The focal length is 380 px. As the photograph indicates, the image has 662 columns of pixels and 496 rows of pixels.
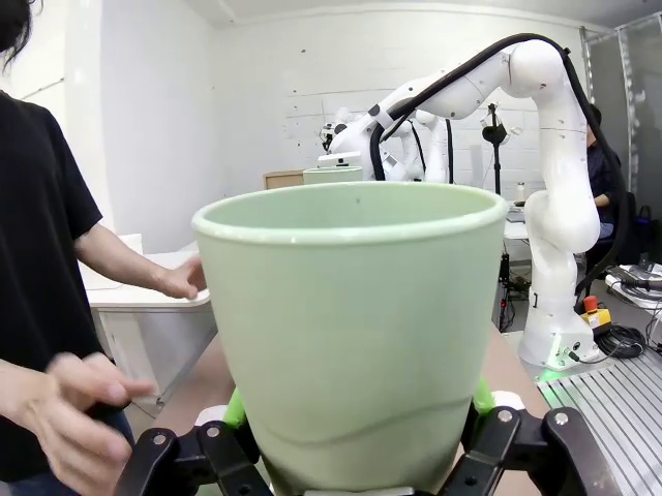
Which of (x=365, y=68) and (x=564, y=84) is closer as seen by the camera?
(x=564, y=84)

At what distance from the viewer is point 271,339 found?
7.4 cm

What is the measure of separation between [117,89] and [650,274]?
2.44m

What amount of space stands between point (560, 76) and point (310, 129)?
3257mm

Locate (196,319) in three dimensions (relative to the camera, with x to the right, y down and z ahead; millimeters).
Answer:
(-1004, 478, 2610)

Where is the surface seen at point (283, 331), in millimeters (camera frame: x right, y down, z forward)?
(-9, 15, 72)

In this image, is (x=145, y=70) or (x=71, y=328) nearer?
(x=71, y=328)

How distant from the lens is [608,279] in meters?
0.97

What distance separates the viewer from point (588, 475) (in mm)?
64

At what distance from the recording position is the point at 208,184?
3.05 metres

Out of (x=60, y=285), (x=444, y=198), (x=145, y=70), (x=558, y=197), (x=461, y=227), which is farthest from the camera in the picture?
(x=145, y=70)

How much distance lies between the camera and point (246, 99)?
3458 millimetres

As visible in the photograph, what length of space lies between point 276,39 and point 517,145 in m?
2.58

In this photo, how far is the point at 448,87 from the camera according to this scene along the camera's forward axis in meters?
0.65

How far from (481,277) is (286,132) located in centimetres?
376.7

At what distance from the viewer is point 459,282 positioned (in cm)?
7.1

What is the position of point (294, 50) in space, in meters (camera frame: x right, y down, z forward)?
(-0.382, -2.046, 3.354)

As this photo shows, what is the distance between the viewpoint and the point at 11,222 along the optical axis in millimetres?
381

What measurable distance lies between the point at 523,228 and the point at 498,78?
5.212 feet

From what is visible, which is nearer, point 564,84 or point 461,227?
point 461,227

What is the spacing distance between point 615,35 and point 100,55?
4.16m

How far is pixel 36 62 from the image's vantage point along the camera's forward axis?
261.7 centimetres

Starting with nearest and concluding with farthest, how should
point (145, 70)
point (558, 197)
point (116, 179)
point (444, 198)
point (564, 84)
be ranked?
point (444, 198), point (564, 84), point (558, 197), point (116, 179), point (145, 70)
